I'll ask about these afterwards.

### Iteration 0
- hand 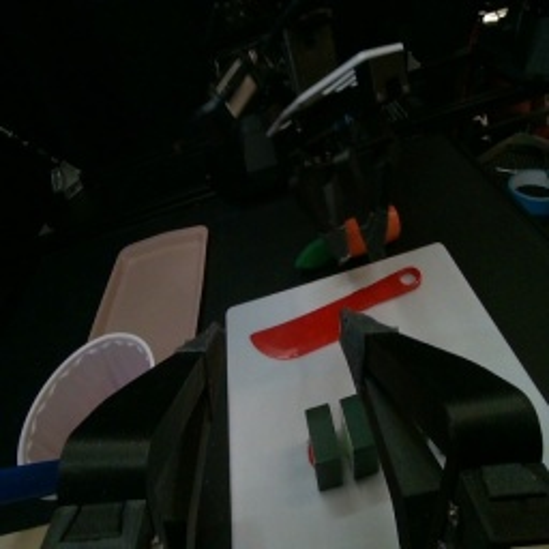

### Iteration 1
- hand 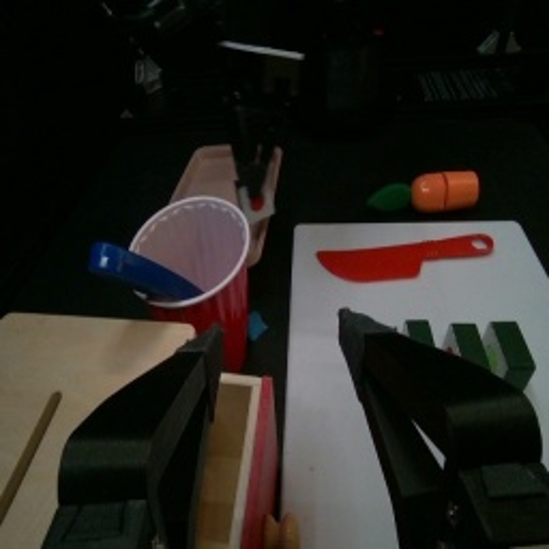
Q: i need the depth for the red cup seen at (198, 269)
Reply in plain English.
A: Approximately 302 mm.
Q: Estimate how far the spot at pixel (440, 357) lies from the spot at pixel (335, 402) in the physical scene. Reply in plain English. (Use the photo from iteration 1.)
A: approx 184 mm
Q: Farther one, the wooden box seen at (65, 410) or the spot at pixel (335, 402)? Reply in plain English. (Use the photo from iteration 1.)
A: the spot at pixel (335, 402)
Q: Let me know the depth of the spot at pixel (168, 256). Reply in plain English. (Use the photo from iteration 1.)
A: The spot at pixel (168, 256) sits about 280 mm away.
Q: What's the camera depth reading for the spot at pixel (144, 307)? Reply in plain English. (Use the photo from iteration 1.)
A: 349 mm or so.
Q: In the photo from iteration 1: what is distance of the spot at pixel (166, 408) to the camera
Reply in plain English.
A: The camera is 81 mm from the spot at pixel (166, 408).
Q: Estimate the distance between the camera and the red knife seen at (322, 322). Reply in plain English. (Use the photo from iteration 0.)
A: About 337 mm from the camera.
